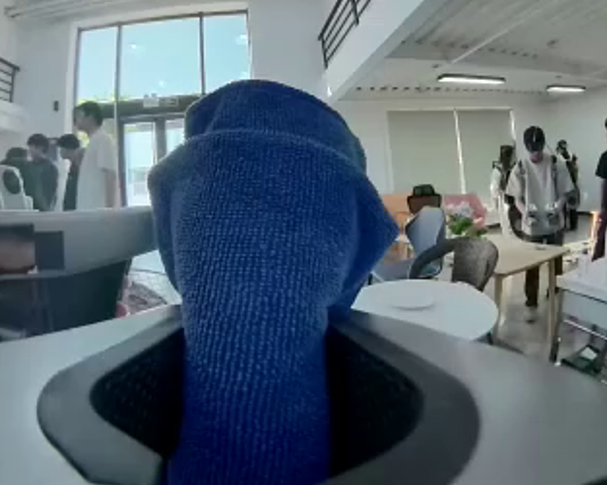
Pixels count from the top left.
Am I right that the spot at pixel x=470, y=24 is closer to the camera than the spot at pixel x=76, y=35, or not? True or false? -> True.
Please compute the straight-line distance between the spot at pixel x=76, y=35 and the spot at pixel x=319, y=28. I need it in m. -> 4.84 meters.
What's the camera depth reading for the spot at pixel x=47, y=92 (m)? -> 3.63 meters.
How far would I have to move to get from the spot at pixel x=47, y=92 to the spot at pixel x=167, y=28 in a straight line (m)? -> 2.66 meters.
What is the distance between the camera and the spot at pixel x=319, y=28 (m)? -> 4.39 meters.
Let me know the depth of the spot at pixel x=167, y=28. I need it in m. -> 4.10 meters.
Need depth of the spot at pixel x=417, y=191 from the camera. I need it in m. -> 4.42 meters.
